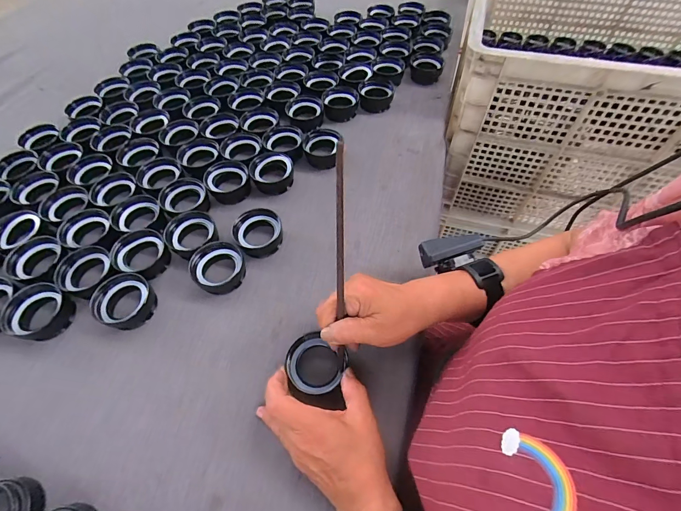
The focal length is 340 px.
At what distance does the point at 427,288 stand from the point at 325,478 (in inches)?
7.79

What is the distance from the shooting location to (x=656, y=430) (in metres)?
0.160

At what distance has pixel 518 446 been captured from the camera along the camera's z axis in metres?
0.204

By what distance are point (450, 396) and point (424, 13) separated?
856 millimetres

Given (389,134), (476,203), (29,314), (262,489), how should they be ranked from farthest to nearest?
(476,203) → (389,134) → (29,314) → (262,489)

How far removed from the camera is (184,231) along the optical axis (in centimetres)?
50.5

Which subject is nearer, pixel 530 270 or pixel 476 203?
pixel 530 270

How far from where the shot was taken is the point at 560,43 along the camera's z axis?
88.5 centimetres

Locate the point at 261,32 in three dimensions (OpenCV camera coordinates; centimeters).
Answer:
(-18.7, -52.9, 80.4)

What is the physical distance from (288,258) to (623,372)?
387mm

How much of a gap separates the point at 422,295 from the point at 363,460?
6.19 inches

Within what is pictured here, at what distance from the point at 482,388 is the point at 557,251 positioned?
20.4 centimetres

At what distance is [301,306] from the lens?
435 mm

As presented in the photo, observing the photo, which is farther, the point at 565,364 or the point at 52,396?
the point at 52,396

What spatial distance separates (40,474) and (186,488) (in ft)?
0.514

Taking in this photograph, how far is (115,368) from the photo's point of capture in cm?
39.3

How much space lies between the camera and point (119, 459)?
344mm

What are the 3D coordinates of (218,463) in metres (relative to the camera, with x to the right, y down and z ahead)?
(-0.121, 0.206, 0.335)

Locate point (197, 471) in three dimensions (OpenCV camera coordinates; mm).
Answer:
(-140, 212, 332)

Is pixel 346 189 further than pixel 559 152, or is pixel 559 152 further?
pixel 559 152

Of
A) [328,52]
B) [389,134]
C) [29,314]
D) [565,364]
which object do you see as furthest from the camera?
[328,52]

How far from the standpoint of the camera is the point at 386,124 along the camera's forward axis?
25.12 inches

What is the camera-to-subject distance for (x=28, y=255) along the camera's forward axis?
1.519ft
